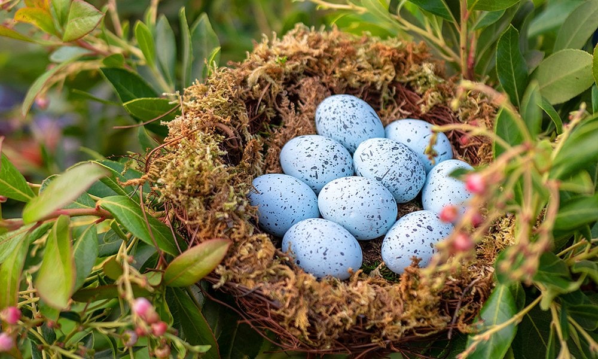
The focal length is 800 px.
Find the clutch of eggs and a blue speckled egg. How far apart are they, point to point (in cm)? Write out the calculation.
Clutch of eggs: at (360, 193), depth ≈ 31.2 cm
Blue speckled egg: at (323, 248), depth ≈ 29.0 cm
Gap in the image plane ≈ 2.5 cm
Depth gap = 31.2 − 29.0 = 2.2 cm
Straight-line distance = √(gap in the image plane² + depth gap²) = √(2.5² + 2.2²) = 3.3 cm
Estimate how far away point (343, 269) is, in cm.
29.1
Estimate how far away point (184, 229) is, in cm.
28.1
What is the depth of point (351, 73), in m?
0.344
